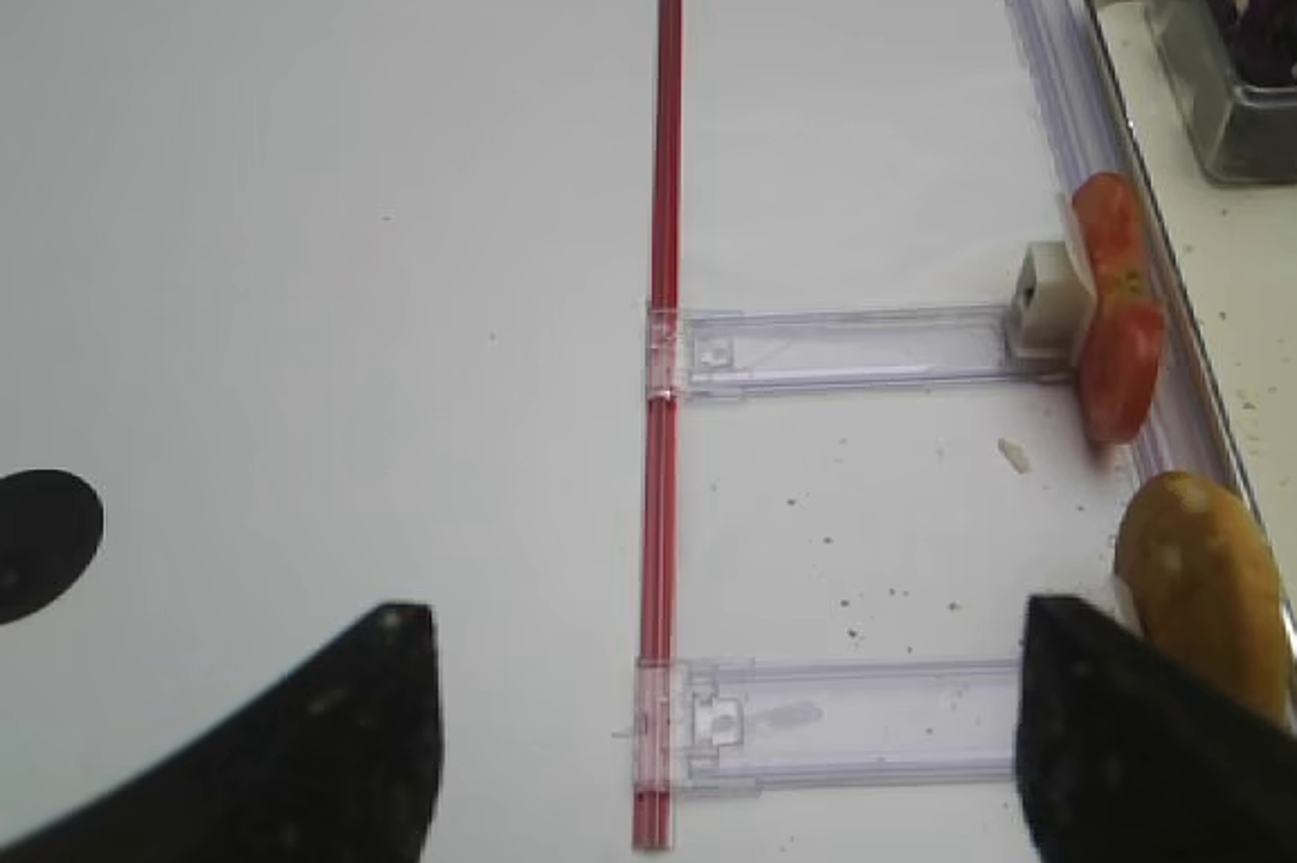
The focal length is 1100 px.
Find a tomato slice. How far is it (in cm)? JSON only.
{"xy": [1127, 338], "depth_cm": 33.7}
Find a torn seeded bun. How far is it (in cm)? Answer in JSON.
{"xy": [1192, 553], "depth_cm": 27.9}
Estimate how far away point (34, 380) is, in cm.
41.0
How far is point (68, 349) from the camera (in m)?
0.42
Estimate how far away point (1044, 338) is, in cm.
38.1
